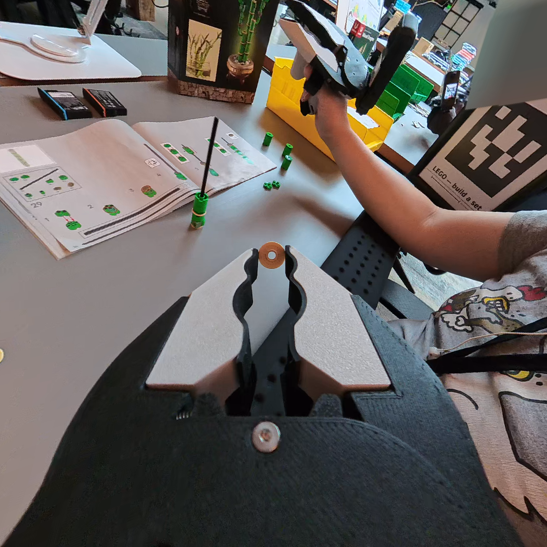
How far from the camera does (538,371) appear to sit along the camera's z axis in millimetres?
219

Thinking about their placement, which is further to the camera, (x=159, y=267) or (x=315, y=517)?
(x=159, y=267)

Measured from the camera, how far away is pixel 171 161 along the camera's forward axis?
362 mm

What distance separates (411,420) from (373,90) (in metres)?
0.476

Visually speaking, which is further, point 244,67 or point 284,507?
point 244,67

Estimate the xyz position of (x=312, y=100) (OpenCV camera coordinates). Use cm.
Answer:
(7.0, -31.4, 42.7)

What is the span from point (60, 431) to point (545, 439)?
0.369 m

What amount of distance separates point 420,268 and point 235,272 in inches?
81.88

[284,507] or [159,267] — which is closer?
[284,507]

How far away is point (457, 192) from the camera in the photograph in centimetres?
59.8

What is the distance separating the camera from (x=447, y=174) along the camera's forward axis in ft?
1.998

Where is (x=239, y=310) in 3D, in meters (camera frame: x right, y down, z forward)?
(-0.014, 0.015, 0.096)

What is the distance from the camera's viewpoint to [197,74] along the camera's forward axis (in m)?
0.479

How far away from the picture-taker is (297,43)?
1.100 feet

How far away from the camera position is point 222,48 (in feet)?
1.533

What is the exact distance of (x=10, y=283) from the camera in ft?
0.687

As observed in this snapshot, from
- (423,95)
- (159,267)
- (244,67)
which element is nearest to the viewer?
(159,267)

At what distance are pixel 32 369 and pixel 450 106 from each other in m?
1.302

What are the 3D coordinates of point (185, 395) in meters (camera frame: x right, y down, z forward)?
(-0.023, 0.032, 0.062)

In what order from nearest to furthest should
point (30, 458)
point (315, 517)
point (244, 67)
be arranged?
1. point (315, 517)
2. point (30, 458)
3. point (244, 67)

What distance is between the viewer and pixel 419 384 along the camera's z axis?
0.064 meters

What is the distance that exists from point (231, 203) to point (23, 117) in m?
0.286

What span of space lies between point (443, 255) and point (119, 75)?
67.5cm
